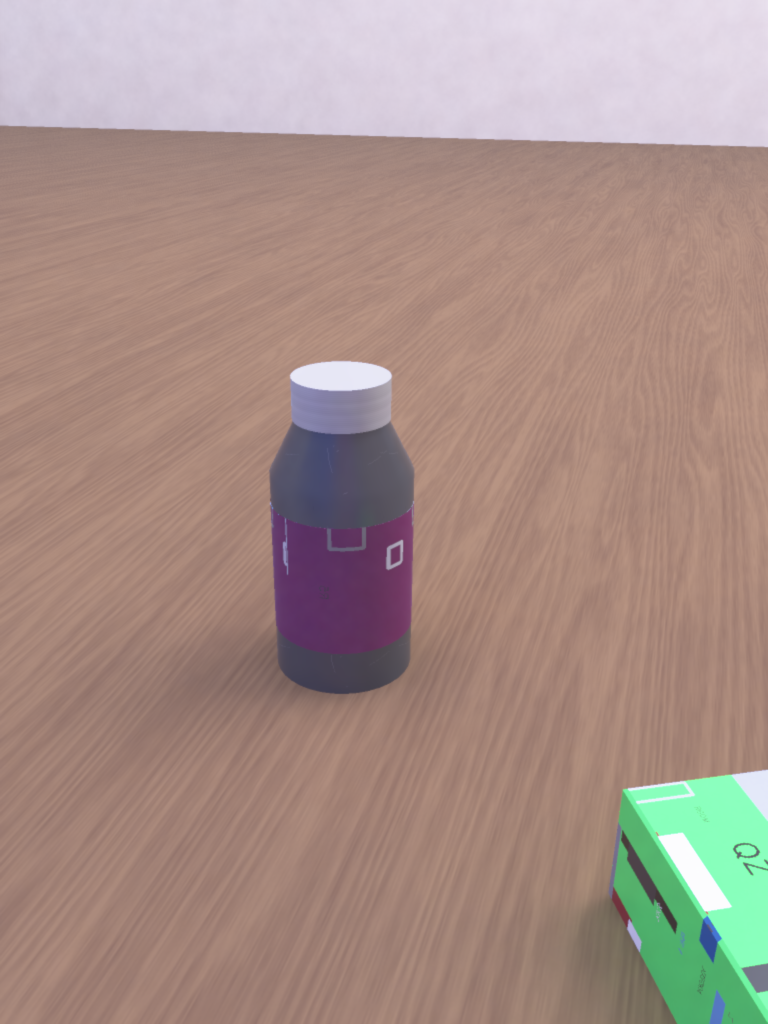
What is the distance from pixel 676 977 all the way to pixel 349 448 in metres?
0.156

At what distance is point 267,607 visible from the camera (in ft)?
1.171

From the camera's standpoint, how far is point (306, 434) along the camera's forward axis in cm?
28.3

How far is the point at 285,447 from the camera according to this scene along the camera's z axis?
0.290 metres

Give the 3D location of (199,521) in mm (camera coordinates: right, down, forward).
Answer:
(-81, 4, 424)

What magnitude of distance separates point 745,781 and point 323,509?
13.2 centimetres

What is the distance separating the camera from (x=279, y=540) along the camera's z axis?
29.6 centimetres

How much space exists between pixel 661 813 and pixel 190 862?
115mm

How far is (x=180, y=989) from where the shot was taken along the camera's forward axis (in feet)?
0.686

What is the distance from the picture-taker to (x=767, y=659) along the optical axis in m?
0.328

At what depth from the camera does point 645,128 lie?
2611 millimetres

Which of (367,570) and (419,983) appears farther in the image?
(367,570)

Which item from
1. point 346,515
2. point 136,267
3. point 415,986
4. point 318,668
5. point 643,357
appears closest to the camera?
point 415,986

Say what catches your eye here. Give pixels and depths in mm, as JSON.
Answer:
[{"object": "bottle", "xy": [342, 532], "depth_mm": 284}]

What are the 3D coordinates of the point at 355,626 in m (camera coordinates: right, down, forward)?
(-0.009, 0.035, 0.298)

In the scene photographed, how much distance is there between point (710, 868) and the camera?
0.197 metres

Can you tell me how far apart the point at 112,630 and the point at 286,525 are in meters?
0.092

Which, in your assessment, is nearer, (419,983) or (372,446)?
(419,983)
